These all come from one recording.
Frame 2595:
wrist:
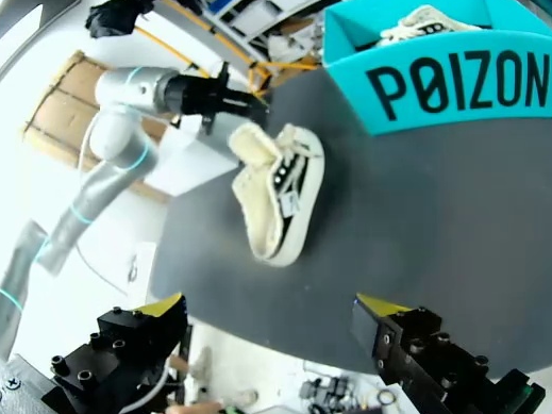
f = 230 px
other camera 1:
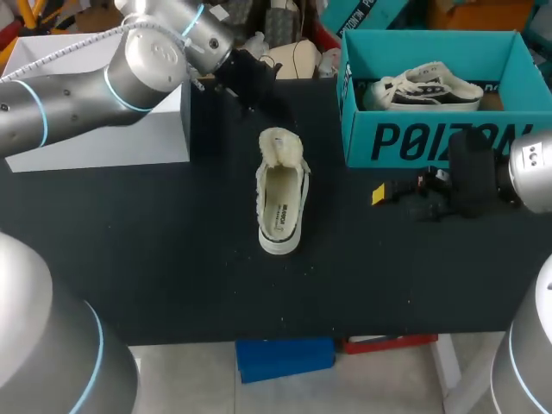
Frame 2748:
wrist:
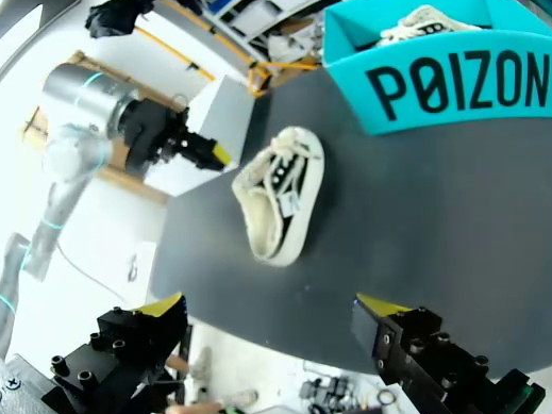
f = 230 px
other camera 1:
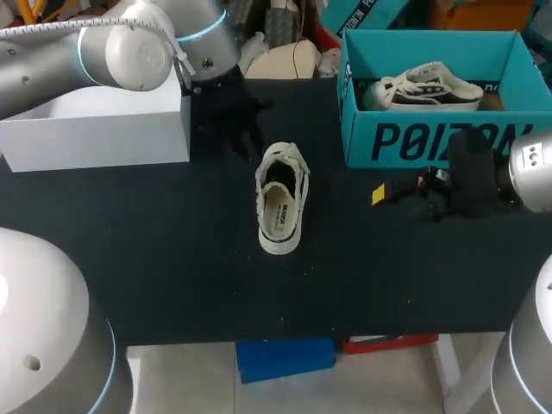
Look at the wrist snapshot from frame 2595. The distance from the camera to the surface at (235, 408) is 1.026 m.
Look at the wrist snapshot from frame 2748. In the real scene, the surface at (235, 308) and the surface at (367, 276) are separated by 0.256 m, point to point.
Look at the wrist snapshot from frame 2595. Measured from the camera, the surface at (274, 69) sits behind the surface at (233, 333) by 1.791 m.
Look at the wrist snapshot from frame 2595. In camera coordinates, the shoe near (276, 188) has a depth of 0.325 m.
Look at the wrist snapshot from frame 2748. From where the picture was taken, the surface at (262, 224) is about 0.357 m away.
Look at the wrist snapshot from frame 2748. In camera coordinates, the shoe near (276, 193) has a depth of 0.323 m.
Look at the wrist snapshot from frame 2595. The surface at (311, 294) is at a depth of 0.313 m.
